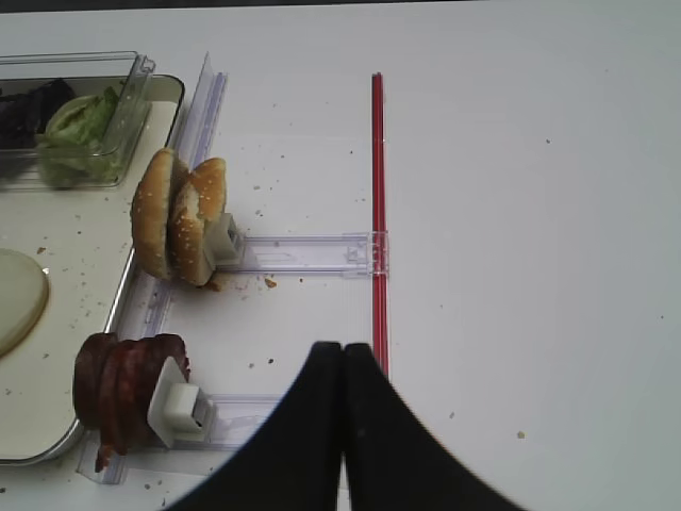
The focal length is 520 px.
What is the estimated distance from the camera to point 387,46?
1.741 ft

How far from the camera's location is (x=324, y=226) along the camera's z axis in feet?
1.320

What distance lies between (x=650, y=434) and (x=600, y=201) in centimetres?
17.5

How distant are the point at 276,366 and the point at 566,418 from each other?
18.2cm

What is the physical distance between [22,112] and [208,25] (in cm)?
21.4

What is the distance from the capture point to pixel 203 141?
464 mm

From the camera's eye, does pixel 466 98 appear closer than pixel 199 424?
No

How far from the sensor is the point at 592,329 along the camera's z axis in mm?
346

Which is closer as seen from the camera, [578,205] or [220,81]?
[578,205]

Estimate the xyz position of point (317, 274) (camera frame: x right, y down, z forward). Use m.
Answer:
(-0.019, 0.025, 0.380)

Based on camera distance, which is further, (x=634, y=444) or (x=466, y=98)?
(x=466, y=98)

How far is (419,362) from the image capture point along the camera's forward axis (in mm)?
335

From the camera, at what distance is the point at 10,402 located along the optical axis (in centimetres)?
33.6

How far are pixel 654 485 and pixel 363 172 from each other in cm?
28.6

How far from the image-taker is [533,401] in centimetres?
32.0

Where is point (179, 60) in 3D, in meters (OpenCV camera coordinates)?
(-0.168, -0.184, 0.535)

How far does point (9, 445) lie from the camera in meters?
0.320

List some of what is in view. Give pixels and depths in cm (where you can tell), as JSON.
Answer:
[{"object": "clear box", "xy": [132, 92]}, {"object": "white table", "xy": [533, 213], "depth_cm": 40.2}]
